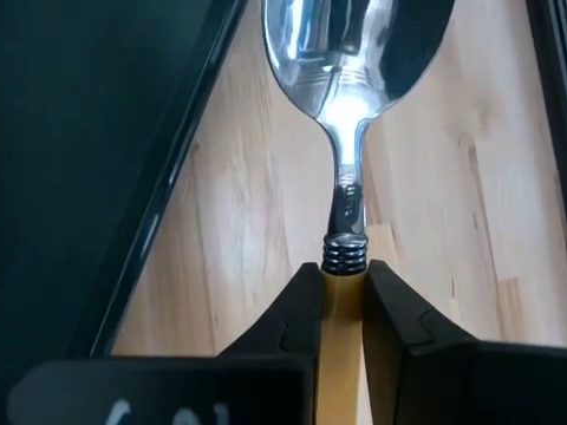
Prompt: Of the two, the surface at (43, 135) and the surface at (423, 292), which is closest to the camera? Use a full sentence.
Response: In the comparison between the surface at (43, 135) and the surface at (423, 292), the closer to the camera is the surface at (43, 135).

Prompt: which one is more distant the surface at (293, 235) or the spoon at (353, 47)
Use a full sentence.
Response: Given the surface at (293, 235) and the spoon at (353, 47), the farther one from the lens is the surface at (293, 235).

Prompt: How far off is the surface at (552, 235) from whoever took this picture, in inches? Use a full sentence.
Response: The camera's distance to the surface at (552, 235) comes out to 13.4 inches.

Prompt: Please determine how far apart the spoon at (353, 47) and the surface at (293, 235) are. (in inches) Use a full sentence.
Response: Measured point to point, the spoon at (353, 47) and the surface at (293, 235) are 7.2 inches apart.

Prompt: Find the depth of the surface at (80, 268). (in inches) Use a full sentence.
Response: The depth at the surface at (80, 268) is 8.3 inches.

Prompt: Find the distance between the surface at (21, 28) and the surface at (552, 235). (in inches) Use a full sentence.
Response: The distance of the surface at (21, 28) from the surface at (552, 235) is about 17.2 inches.

